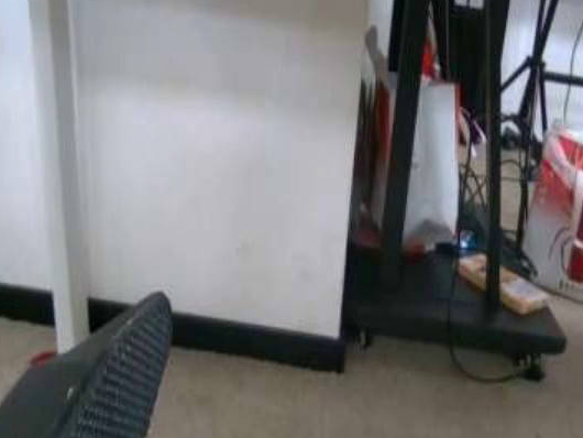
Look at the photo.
In this image, the depth of the point at (581, 402) is roughly 92 centimeters.
In this image, the depth of the point at (582, 186) is roughly 121 centimeters.
In this image, the depth of the point at (353, 112) is roughly 83 centimeters.
In this image, the depth of the point at (222, 196) is roughly 89 centimeters.
In this image, the depth of the point at (364, 181) is roughly 116 centimeters.
